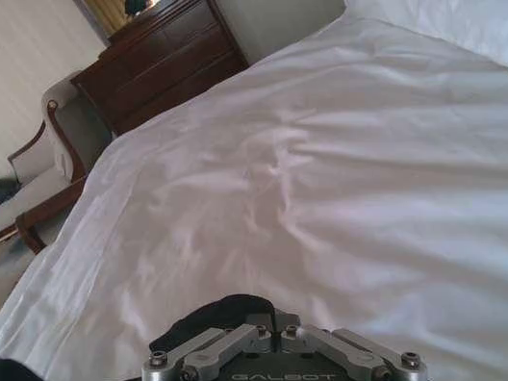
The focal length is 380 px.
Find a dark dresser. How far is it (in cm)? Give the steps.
Location: (176, 50)
Endpoints: (89, 97), (224, 22)
Apparent span = √((224 - 89)² + (97 - 22)²) = 154 px
Physical span ≈ 110.7 cm
Depth = focal length × physical span / apparent span = 380 × 110.7 / 154 = 273.2 cm
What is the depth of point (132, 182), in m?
0.97
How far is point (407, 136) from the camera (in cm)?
51.5
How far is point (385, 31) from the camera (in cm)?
87.6
